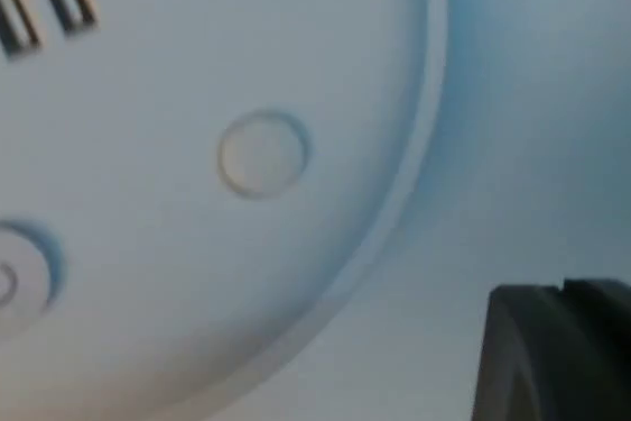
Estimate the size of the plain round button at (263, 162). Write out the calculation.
Real span ~ 1.3 cm
Endpoints: (263, 110), (263, 199)
Span in the image = 199 - 110 = 89 px
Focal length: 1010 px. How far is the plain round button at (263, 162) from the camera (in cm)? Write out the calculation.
Depth = focal length * real span / span in the image = 1010 * 1.3 / 89 = 14.8 cm
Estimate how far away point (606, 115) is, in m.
0.202
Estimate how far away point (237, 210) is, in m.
0.146
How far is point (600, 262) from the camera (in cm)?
20.1
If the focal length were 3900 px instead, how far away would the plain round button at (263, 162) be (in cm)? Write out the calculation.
Depth = focal length * real span / span in the image = 3900 * 1.3 / 89 = 57.0 cm
